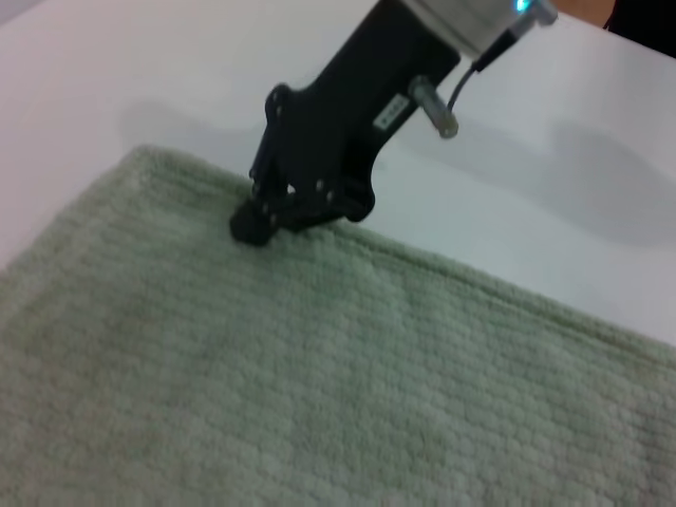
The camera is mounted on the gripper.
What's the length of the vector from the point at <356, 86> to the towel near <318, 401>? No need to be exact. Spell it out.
One hundred forty-one millimetres.
